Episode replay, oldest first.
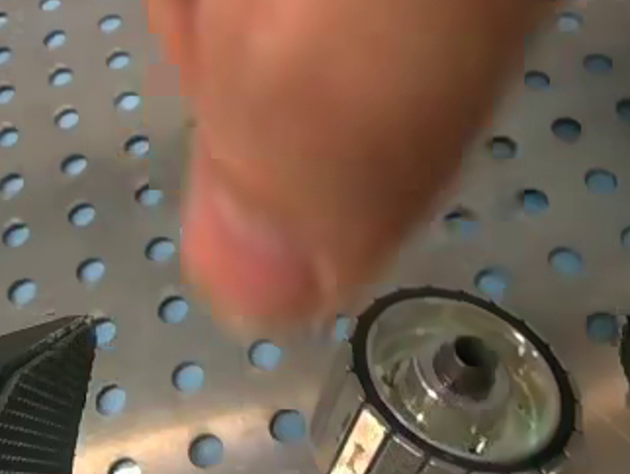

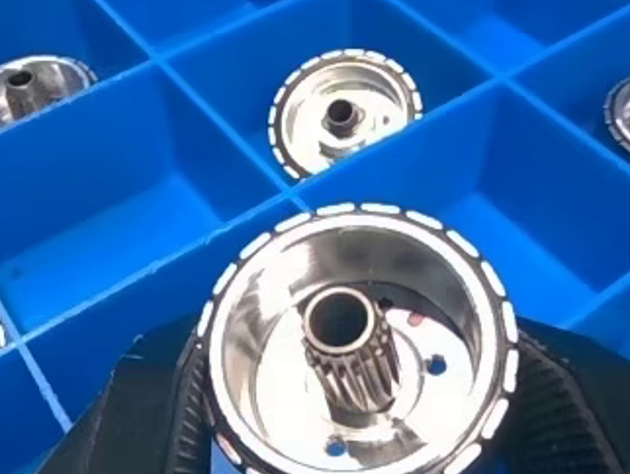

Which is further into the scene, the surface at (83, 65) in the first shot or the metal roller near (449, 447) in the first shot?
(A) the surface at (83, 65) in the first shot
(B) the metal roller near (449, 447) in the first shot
(A)
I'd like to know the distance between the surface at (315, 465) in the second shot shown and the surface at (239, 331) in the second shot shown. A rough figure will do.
2 centimetres
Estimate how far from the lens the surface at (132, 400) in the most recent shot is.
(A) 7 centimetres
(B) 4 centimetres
(A)
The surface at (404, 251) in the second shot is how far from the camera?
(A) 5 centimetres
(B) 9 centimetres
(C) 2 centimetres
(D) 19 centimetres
(B)
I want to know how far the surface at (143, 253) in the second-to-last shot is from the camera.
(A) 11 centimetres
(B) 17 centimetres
(B)
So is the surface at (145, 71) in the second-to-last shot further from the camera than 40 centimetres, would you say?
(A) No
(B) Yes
(A)
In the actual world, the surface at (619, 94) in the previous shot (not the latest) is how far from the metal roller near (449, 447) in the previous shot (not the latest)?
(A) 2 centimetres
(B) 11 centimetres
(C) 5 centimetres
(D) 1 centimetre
(B)
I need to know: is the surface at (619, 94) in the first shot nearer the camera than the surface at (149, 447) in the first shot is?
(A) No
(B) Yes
(A)
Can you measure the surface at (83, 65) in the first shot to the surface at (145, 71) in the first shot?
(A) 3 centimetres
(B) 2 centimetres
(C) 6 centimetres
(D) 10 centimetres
(B)
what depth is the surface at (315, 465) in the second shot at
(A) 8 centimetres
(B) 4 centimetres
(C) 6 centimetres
(A)
